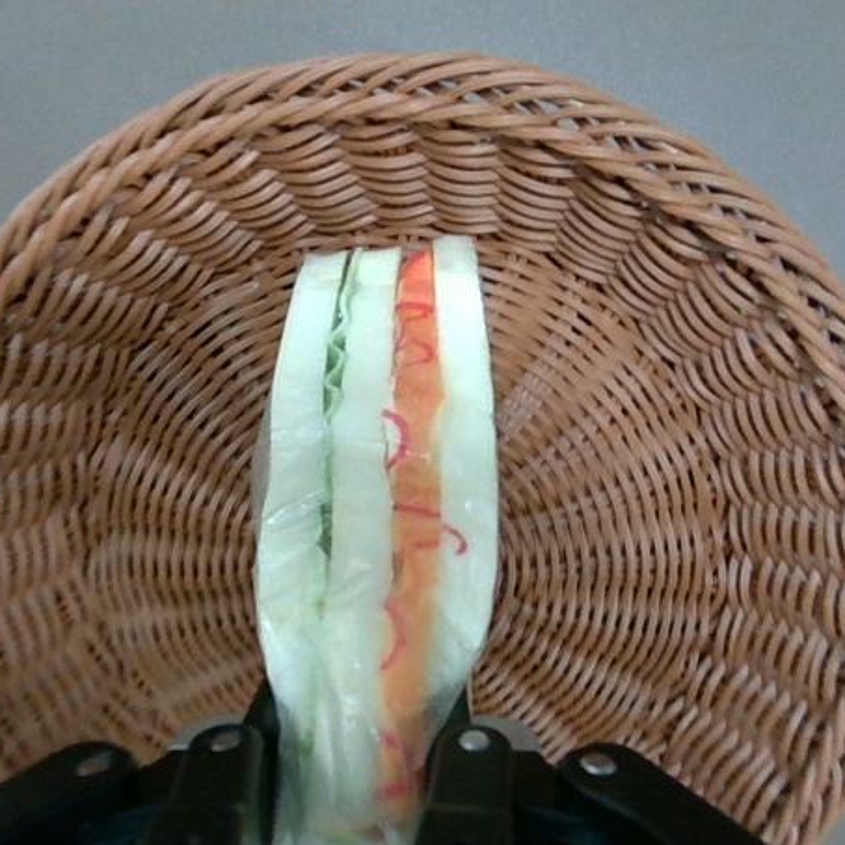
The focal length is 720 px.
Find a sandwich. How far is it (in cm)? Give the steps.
Position in the image: (375, 559)
Endpoints: (255, 563), (497, 563)
Apparent span = 497 - 255 = 242 px
Actual span ≈ 4.9 cm
Depth = focal length · actual span / apparent span = 720 · 4.9 / 242 = 14.6 cm
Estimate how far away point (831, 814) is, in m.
0.212
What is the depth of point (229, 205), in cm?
20.5
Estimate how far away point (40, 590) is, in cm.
24.1
